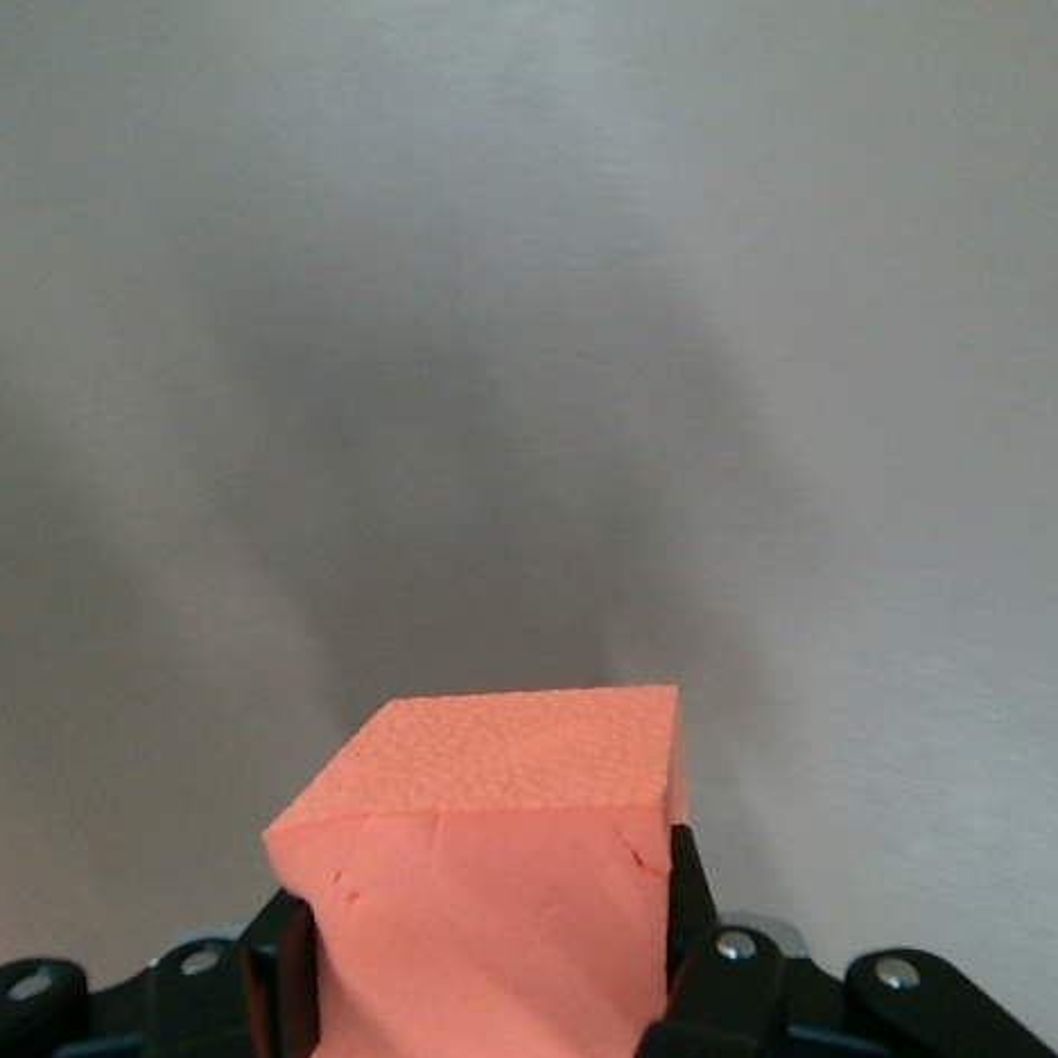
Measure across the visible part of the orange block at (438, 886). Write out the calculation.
Actual span: about 5.5 cm
Edge pixels: (288, 886), (665, 886)
Span in pixels = 665 - 288 = 377 px
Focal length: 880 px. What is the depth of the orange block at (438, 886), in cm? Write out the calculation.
Depth = focal length * actual span / span in pixels = 880 * 5.5 / 377 = 12.8 cm
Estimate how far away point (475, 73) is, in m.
0.239
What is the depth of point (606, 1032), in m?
0.122
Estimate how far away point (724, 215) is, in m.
0.226
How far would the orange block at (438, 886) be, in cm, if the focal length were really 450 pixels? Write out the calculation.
Depth = focal length * actual span / span in pixels = 450 * 5.5 / 377 = 6.6 cm
